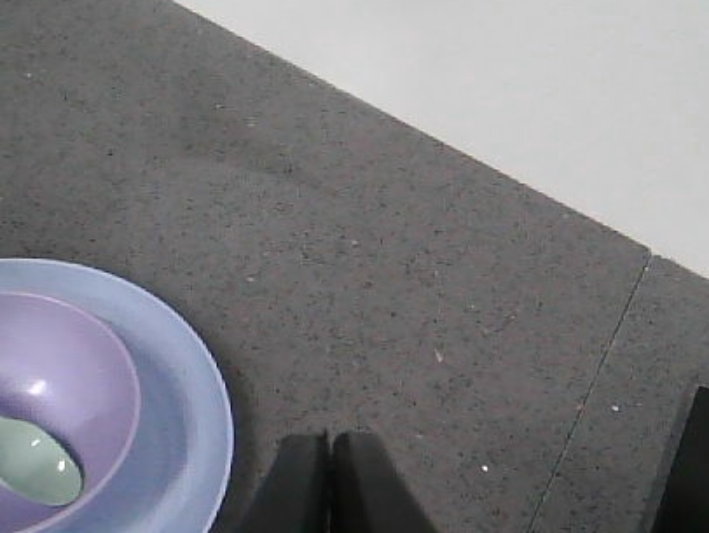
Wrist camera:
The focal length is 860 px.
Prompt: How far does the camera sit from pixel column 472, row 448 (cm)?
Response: ~49.5 cm

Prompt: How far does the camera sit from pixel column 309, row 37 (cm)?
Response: ~68.3 cm

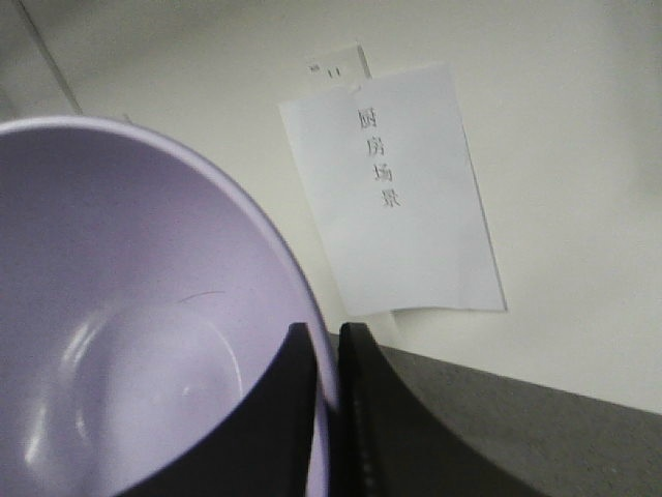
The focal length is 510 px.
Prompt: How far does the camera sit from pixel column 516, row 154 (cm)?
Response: ~50.8 cm

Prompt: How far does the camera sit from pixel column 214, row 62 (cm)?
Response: ~71.4 cm

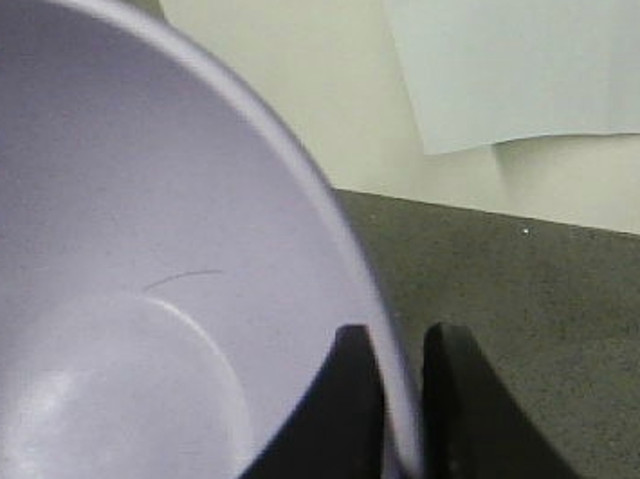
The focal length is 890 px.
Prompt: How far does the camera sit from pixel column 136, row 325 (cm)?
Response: ~17.4 cm

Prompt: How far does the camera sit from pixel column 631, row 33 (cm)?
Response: ~63.4 cm

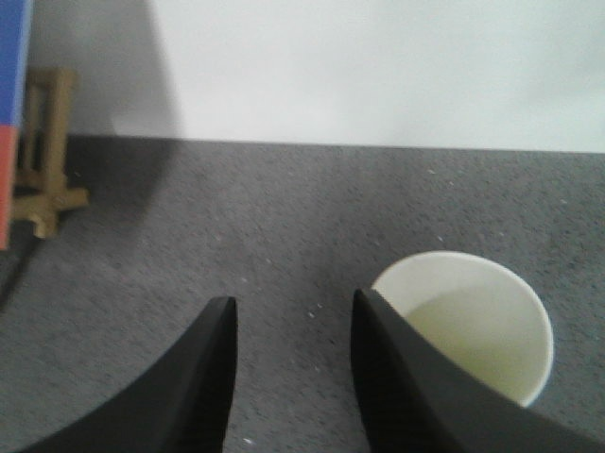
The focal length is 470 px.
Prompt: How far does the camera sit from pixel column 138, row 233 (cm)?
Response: ~48.0 cm

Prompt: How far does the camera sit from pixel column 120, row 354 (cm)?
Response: ~39.4 cm

